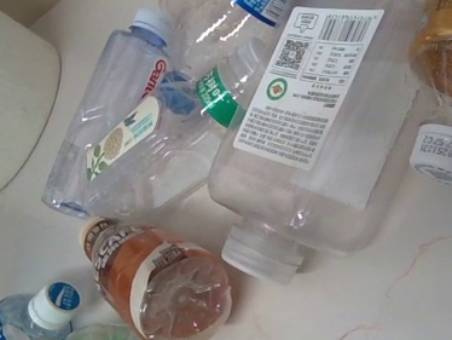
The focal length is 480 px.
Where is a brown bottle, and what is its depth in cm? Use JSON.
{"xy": [167, 284], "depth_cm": 24.3}
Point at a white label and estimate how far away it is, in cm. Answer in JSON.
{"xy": [308, 76], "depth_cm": 23.8}
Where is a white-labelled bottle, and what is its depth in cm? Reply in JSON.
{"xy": [18, 318], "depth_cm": 33.8}
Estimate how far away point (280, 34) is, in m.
0.257
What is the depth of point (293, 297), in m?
0.264
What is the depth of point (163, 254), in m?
0.254
